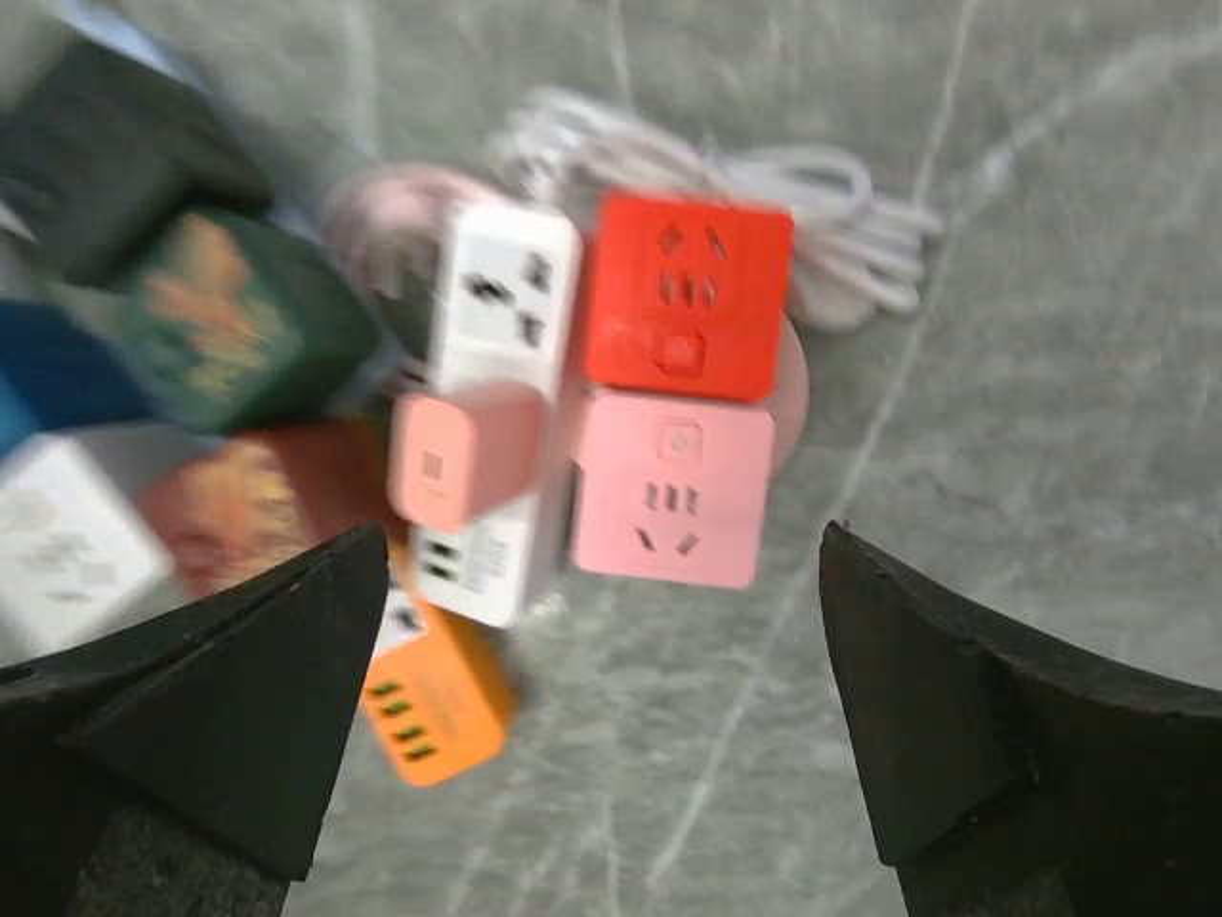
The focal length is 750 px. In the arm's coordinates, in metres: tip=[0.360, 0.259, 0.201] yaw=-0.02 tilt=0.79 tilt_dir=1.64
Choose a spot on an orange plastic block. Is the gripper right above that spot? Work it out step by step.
Orange plastic block: at (690, 276)
Spot straight below the gripper: (636, 488)
Offset right in the image: about 0.017 m
Offset up in the image: about 0.066 m
Image right, in the arm's axes = (cos(yaw), sin(yaw)) = (cos(-0.02), sin(-0.02)) = (1.000, -0.020)
Image up, in the arm's axes = (-sin(yaw), cos(yaw)) = (0.020, 1.000)
Move = offset right * image right + offset up * image up = 0.017 * (1.000, -0.020) + 0.066 * (0.020, 1.000) = (0.018, 0.066) m
Goal = tip + move = (0.360, 0.259) + (0.018, 0.066) = (0.378, 0.325) m
Length of the move = sqrt(0.018^2 + 0.066^2) = 0.068 m
Lined up (within 0.02 m)? 0.068 >= 0.02, so no
